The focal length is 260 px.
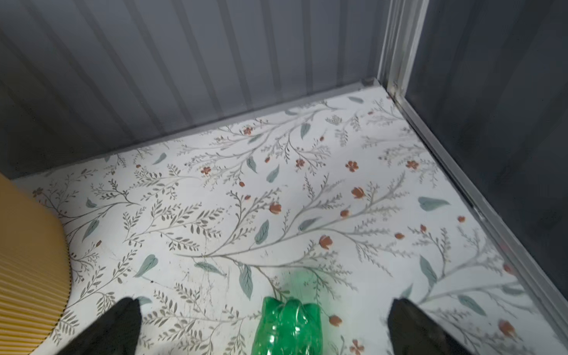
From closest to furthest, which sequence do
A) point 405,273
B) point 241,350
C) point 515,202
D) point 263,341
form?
1. point 263,341
2. point 241,350
3. point 405,273
4. point 515,202

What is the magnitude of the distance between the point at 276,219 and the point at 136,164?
25.7 cm

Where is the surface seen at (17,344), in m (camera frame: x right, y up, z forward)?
(-0.276, -0.162, 0.256)

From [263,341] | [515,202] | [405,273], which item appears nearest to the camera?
[263,341]

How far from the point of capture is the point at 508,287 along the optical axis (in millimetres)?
262

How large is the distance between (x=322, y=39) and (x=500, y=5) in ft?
0.70

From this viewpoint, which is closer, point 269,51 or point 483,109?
point 483,109

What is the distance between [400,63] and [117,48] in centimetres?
44.0

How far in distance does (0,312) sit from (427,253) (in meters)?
0.42

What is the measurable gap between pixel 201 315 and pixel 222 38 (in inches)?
13.45

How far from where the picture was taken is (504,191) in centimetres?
32.3

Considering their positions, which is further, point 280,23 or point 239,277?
point 280,23

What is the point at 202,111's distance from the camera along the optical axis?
455mm

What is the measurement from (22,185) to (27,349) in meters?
0.29

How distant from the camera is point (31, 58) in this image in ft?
1.06

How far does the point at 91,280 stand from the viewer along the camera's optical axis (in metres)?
0.31

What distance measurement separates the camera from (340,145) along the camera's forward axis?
1.244 ft

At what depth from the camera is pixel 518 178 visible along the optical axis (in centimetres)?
30.2

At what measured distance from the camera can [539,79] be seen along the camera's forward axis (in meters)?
0.25

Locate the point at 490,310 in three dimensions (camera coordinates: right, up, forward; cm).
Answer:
(18.5, -11.2, 25.4)

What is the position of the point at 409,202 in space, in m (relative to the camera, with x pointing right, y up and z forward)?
(0.147, -0.027, 0.319)

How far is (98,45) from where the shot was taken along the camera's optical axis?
33.3 cm

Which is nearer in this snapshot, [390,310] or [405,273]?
[390,310]
